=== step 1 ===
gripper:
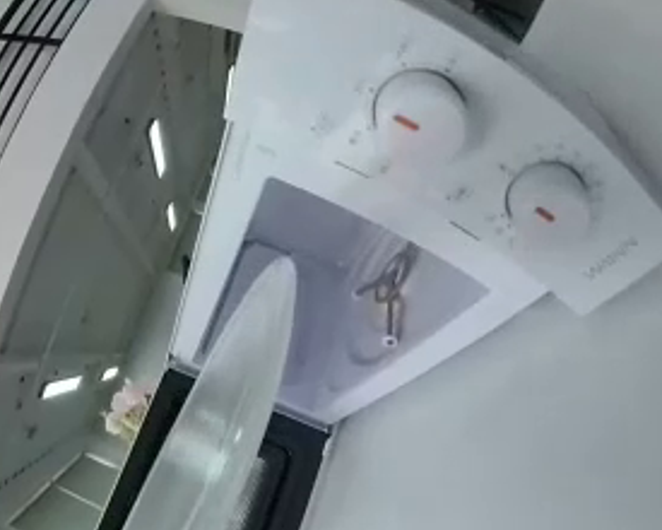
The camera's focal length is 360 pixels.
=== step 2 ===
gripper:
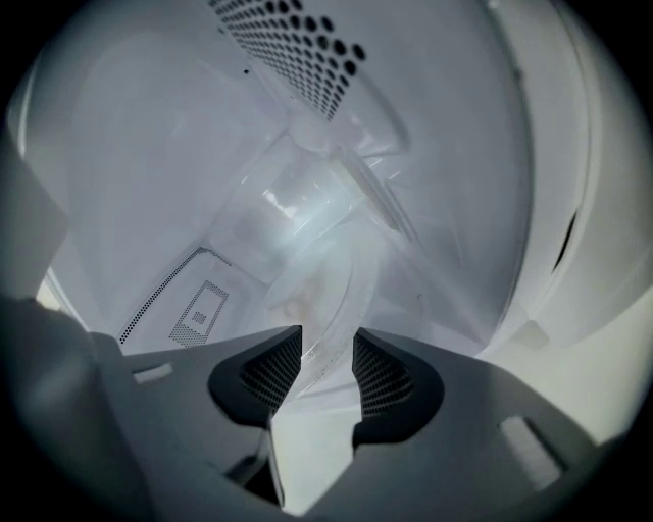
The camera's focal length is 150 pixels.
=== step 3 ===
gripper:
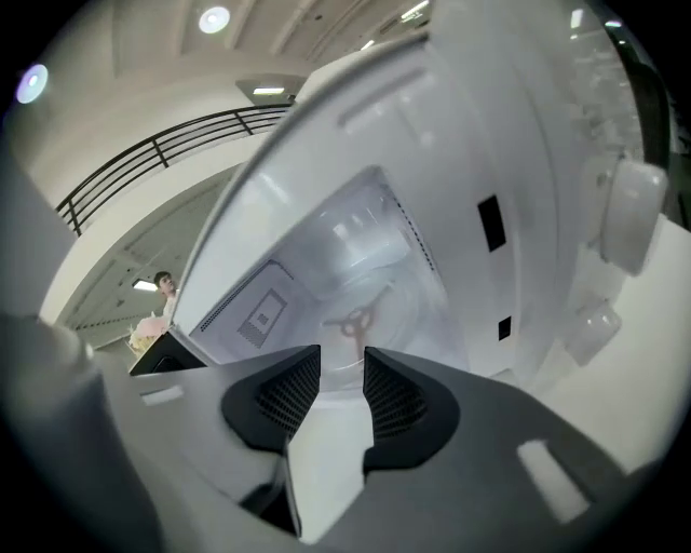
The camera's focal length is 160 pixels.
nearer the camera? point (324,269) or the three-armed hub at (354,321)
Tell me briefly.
The three-armed hub at (354,321) is the nearer one.
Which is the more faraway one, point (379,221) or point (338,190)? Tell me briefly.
I'd go with point (379,221).
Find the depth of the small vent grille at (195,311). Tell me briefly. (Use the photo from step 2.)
Roughly 21.2 centimeters.
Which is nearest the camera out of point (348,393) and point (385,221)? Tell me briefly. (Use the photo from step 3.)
Point (348,393) sits closer.
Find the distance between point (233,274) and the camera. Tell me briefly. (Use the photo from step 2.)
The camera is 31.0 centimeters from point (233,274).
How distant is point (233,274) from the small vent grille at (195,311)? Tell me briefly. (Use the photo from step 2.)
Roughly 11.5 centimeters in a straight line.
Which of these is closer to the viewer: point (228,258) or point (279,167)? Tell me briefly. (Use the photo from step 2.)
The closer one is point (279,167).
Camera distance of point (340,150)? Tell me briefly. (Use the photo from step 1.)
It's roughly 17.8 centimeters from the lens.
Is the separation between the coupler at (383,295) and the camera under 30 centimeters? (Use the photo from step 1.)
No.
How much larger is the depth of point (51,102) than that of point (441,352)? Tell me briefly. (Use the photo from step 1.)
Around 193.1 centimeters deeper.
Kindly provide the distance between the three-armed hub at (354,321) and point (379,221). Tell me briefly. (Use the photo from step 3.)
I get 20.9 centimeters.
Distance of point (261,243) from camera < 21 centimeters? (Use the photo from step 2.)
No.
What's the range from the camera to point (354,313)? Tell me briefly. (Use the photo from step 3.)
About 30.8 centimeters.
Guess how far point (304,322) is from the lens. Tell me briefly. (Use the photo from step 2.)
I'd say 18.4 centimeters.
